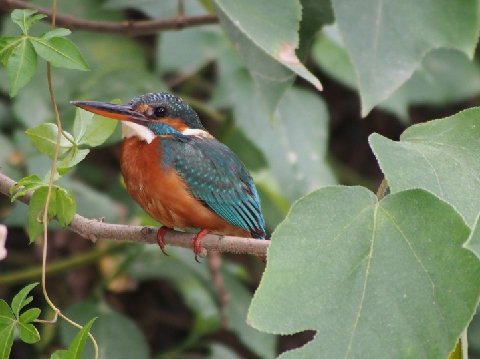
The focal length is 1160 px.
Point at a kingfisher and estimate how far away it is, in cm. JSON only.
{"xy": [182, 169], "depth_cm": 60.1}
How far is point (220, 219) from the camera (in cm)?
60.7
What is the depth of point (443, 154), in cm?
48.0
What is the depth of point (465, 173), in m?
0.475
